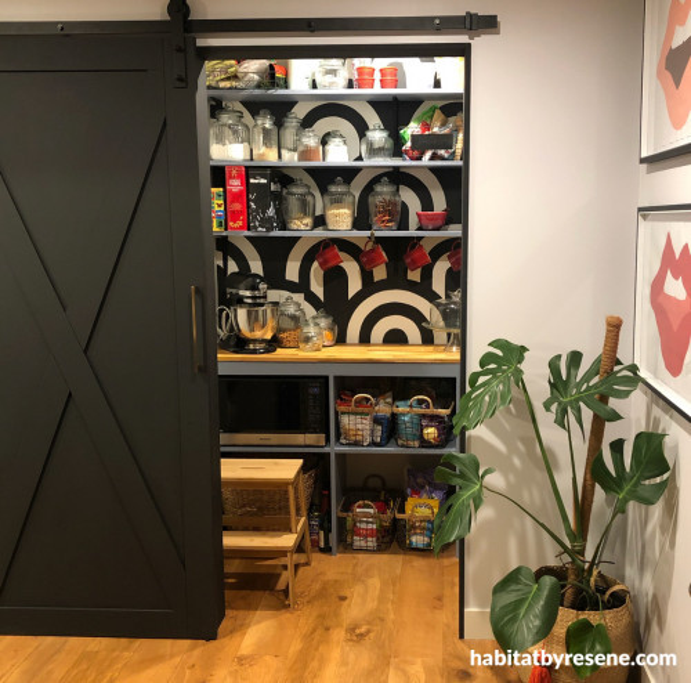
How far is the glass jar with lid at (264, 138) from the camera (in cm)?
445.3
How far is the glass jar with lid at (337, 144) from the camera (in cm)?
443.8
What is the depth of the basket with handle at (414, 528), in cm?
429.7
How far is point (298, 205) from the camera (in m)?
4.51
